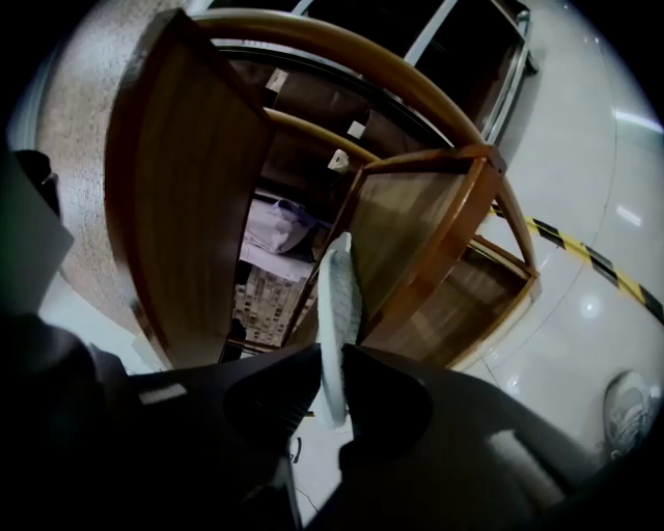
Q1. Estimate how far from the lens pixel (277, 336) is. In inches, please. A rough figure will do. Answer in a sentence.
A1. Pixel (277, 336) has a depth from the camera of 54 inches.

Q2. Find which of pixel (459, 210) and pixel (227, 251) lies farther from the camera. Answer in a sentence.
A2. Of the two, pixel (459, 210) and pixel (227, 251), the farther is pixel (227, 251).

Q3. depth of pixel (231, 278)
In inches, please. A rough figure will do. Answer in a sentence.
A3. Pixel (231, 278) appears at a camera distance of 14 inches.

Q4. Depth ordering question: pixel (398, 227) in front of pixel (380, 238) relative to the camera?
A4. yes

